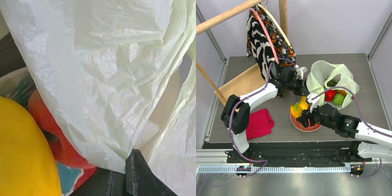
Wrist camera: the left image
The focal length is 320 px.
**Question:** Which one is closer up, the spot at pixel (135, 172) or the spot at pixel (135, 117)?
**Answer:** the spot at pixel (135, 172)

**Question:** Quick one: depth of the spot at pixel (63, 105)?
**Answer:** 0.113 metres

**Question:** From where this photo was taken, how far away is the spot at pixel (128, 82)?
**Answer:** 0.130 metres

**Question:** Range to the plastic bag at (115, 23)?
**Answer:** 0.128 metres

